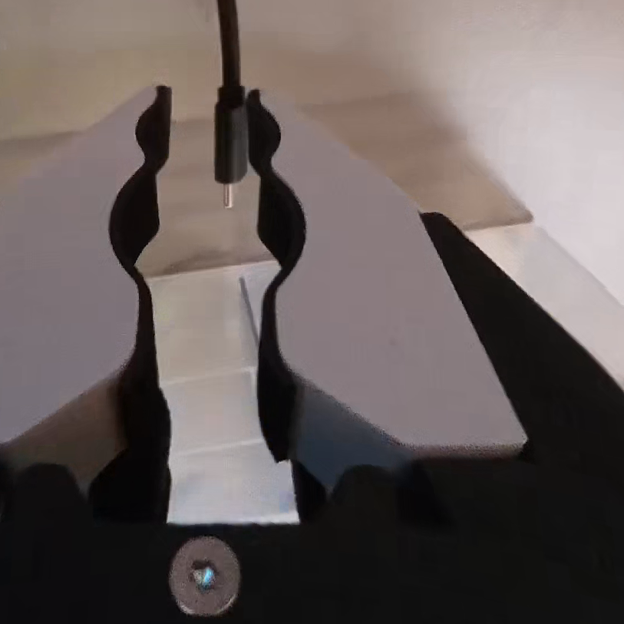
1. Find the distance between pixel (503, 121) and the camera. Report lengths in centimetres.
23.5
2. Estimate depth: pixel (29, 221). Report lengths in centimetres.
8.8
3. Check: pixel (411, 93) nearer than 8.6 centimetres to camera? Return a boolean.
false
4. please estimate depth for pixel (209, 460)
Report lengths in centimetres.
20.2
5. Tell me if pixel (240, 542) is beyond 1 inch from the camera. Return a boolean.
true
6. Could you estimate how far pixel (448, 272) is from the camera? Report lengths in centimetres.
9.0
